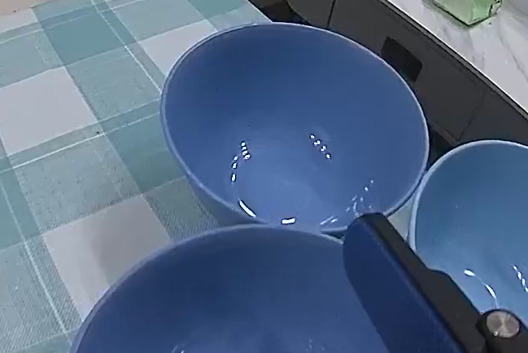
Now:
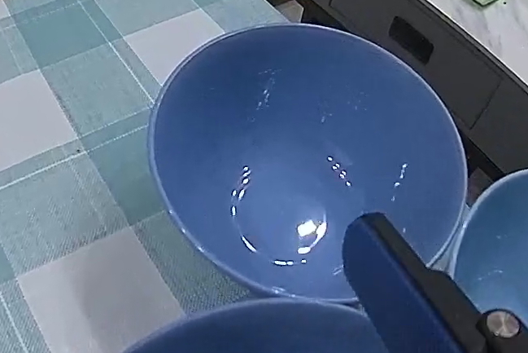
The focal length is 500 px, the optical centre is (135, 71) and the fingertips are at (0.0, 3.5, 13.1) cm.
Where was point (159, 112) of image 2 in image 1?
[168, 95]
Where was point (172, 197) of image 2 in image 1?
[185, 158]
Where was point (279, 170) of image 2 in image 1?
[276, 151]
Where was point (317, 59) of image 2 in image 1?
[303, 54]
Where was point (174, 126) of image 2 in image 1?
[182, 101]
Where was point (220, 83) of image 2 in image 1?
[221, 71]
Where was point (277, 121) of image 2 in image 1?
[271, 107]
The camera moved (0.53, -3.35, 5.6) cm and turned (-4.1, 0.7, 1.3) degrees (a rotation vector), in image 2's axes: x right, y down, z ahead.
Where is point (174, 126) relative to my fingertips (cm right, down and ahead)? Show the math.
Match in image 1: (182, 101)
Lens distortion: small
Corrected for the turn = (182, 101) rotated by (4.1, -0.7, -1.3) degrees = (176, 64)
Parallax in y = 64 - 126 = -62 px
Pixels from centre = 64 - 71 = -7 px
Depth = (focal length × move down - pixels from centre × move ahead) / parallax = (500 × (-3.35) - (-7) × 5.6) / (-62) = (-1675 - (-39.2)) / (-62) = -1635.8 / (-62) = 26.4 cm
Right of the camera = (x - centre x) × depth / focal length = (174 - 135) × 26.4 / 500 = 2.1 cm
Down from the camera = (y - centre y) × depth / focal length = (126 - 71) × 26.4 / 500 = 2.9 cm
From the fingertips = (right, down, depth) - fingertips = (2.1, 2.9, 26.4) - (0.0, 3.5, 13.1) = (2.1, -0.6, 13.3) cm
Between the fingers? no
